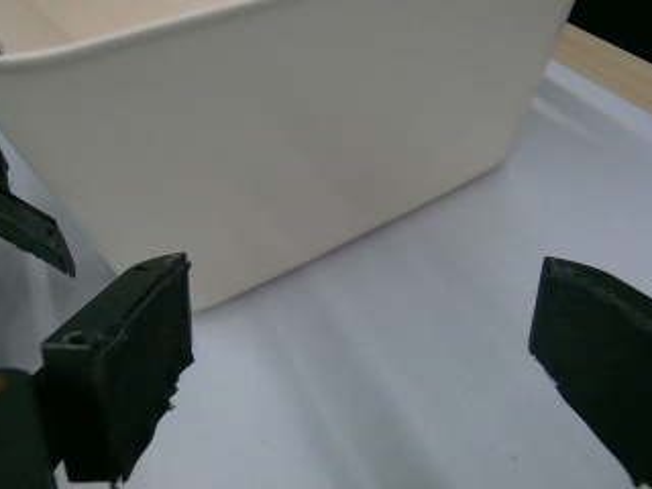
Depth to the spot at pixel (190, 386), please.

208 millimetres.

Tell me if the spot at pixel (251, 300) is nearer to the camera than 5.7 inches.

No.

